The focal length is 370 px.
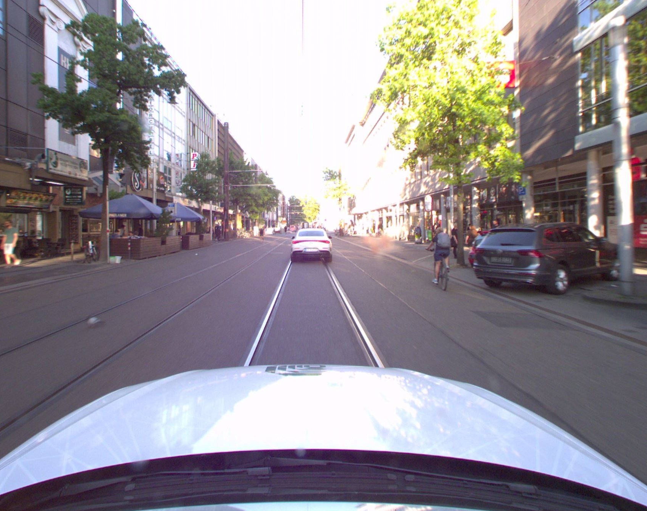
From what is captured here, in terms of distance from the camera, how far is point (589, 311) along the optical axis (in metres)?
7.54

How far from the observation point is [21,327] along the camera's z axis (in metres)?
5.52

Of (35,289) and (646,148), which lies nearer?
(35,289)

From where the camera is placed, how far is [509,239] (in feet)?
31.1

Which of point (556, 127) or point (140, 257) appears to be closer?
point (556, 127)

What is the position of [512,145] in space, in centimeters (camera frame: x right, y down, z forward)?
(739, -437, 1513)

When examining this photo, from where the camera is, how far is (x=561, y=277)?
366 inches

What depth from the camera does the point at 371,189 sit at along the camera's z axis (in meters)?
54.3

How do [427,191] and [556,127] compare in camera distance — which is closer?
[556,127]

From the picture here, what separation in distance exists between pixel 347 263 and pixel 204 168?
825 inches

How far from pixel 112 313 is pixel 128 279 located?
471 centimetres

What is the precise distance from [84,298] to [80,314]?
1736 millimetres

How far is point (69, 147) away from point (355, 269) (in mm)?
17521

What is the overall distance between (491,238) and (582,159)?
27.0 ft

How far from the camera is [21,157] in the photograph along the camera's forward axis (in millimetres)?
15561

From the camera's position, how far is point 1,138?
47.3 ft

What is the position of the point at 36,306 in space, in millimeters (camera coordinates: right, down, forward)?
(-5696, 1000, 6896)

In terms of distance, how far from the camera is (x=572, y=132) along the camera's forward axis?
1390 cm

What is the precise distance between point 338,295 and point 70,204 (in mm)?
15701

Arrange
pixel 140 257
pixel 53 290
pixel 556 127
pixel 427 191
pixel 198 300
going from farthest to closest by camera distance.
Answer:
1. pixel 427 191
2. pixel 140 257
3. pixel 556 127
4. pixel 53 290
5. pixel 198 300

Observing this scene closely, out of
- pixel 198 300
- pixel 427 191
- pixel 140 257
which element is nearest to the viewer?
pixel 198 300

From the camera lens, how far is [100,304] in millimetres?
7269

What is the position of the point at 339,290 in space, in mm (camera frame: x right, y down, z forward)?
(324, 798, 8896)
